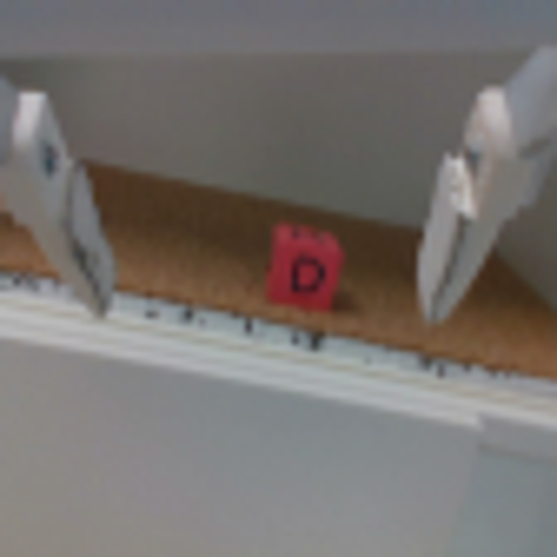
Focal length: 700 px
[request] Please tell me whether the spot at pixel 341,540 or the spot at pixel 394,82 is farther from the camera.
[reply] The spot at pixel 394,82
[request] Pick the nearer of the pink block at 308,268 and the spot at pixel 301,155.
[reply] The pink block at 308,268
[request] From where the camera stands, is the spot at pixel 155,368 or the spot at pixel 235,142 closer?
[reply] The spot at pixel 155,368
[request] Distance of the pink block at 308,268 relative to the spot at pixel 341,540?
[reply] 5.3 inches
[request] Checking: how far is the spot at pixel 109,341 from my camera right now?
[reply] 12.5 inches
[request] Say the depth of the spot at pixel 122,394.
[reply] 12.2 inches
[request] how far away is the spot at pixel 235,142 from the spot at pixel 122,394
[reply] 14.7 inches
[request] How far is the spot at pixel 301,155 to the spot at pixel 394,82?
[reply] 4.1 inches
